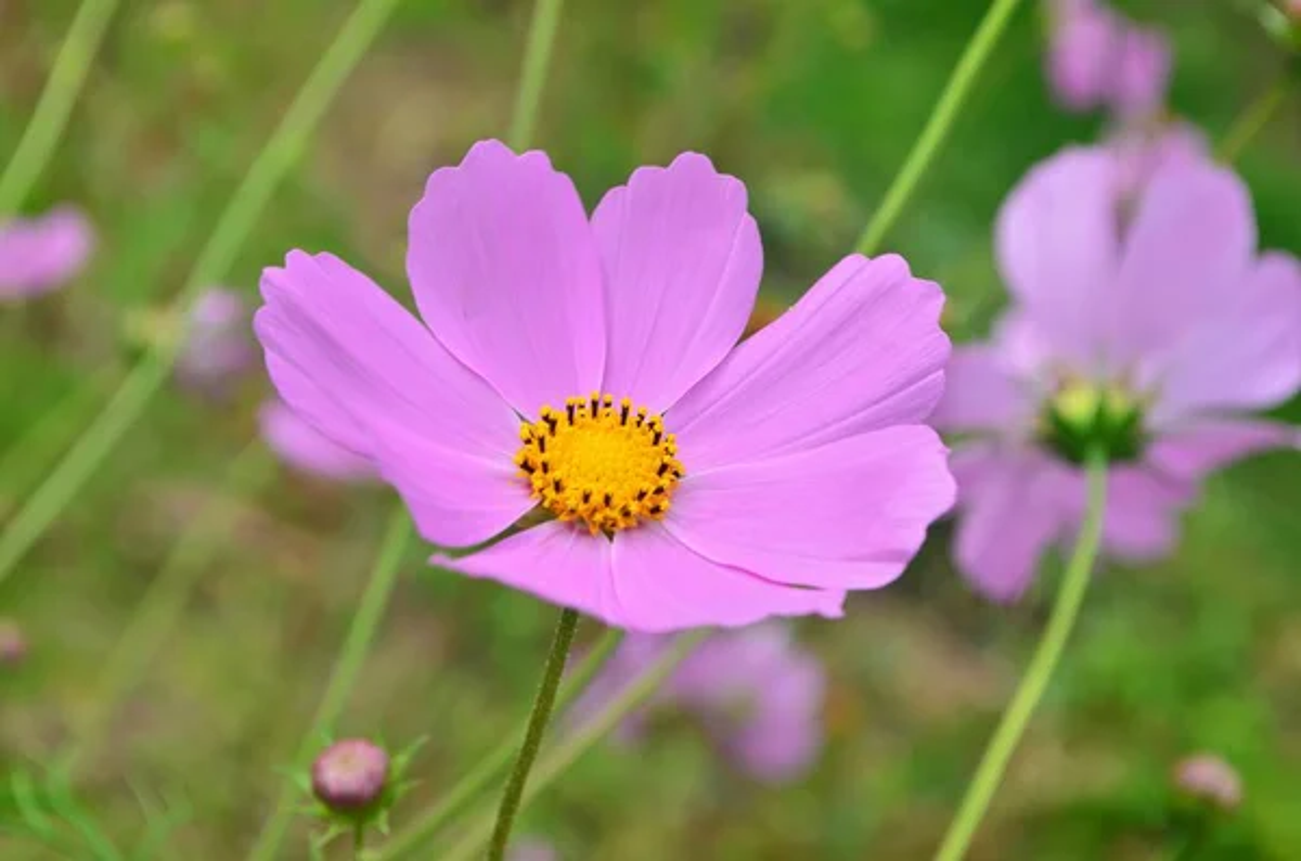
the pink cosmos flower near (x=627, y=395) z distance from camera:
24.6cm.
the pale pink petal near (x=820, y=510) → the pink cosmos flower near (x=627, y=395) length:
3.5cm.
